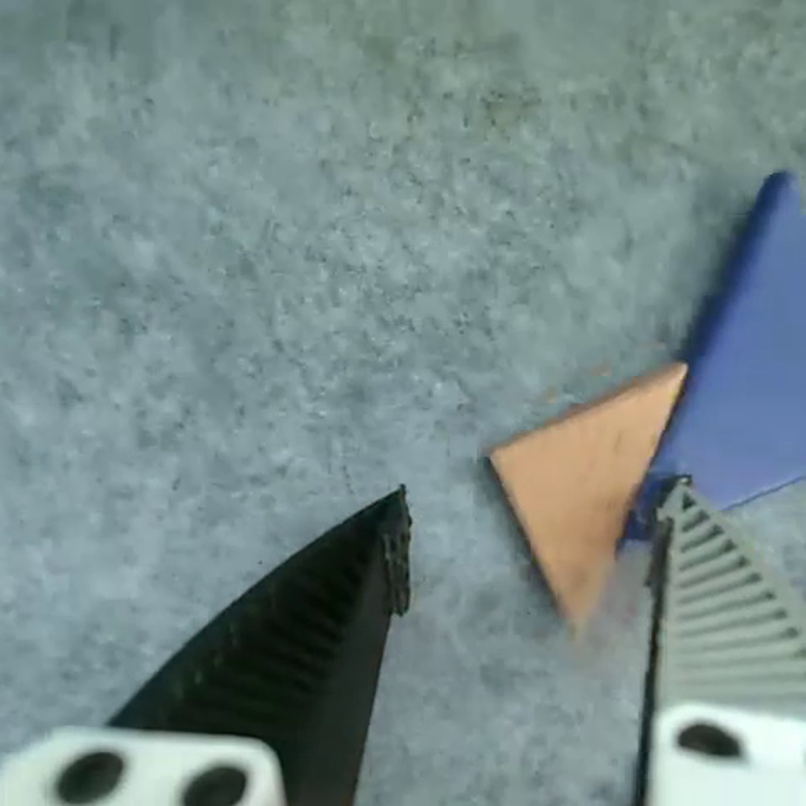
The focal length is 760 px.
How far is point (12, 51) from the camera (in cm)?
11.7
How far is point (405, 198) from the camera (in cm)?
12.3
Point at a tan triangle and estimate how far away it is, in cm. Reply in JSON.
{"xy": [593, 479], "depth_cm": 12.5}
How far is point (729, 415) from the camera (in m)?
0.12
